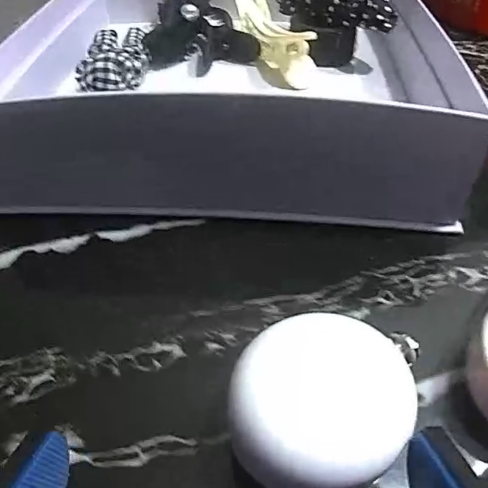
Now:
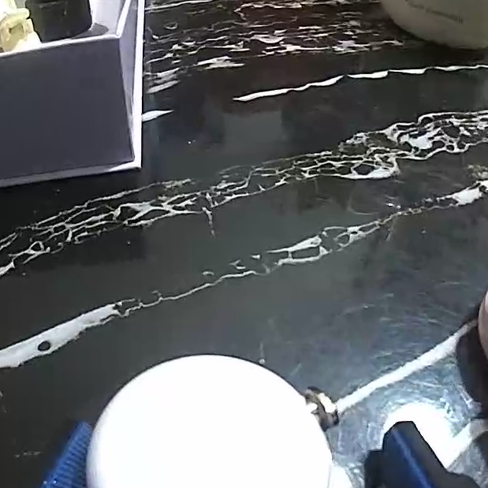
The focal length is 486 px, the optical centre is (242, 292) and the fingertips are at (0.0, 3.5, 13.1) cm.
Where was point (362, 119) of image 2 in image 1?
out of view
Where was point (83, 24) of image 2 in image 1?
[348, 56]
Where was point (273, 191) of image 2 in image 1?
out of view
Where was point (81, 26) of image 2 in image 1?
[347, 58]
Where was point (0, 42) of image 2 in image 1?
[267, 55]
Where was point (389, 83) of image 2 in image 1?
out of view
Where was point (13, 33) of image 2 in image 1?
[288, 52]
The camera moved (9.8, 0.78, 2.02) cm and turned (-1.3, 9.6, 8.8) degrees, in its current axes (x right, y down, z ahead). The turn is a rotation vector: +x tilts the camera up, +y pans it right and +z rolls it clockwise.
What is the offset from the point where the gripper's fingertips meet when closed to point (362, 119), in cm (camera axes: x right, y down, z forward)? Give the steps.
Same point in image 1: out of view, so can't triangulate
Estimated depth ≈ 22.0 cm
Right of the camera ≈ 5.8 cm
Down from the camera ≈ -8.4 cm
Offset = (right, down, depth) − fingertips = (5.8, -8.4, 22.0) − (0.0, 3.5, 13.1) = (5.8, -11.9, 8.9) cm
Between the fingers? no
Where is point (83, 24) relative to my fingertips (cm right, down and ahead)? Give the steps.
Same point in image 1: (348, 56)
Lens distortion: too large to triangulate
Estimated depth ≈ 26.7 cm
Right of the camera ≈ -10.2 cm
Down from the camera ≈ -17.3 cm
Offset = (right, down, depth) − fingertips = (-10.2, -17.3, 26.7) − (0.0, 3.5, 13.1) = (-10.2, -20.8, 13.6) cm
Between the fingers? no
